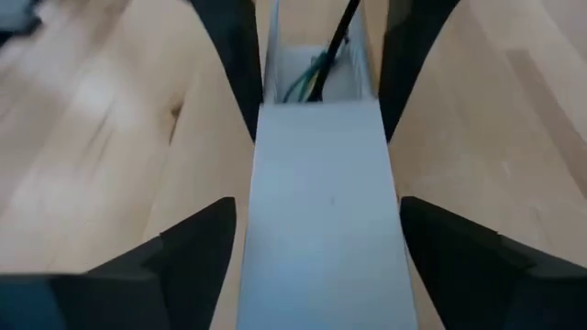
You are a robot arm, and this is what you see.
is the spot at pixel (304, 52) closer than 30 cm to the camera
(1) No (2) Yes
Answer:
2
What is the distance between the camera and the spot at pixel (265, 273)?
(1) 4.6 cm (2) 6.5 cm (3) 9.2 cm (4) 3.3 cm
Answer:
3
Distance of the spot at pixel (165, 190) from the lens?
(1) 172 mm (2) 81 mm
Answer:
1
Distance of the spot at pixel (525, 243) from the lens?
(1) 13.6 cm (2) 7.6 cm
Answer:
1
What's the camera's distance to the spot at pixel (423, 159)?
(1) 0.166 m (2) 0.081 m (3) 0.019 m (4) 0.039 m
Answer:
1
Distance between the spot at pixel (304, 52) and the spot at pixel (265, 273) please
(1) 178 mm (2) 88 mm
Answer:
1
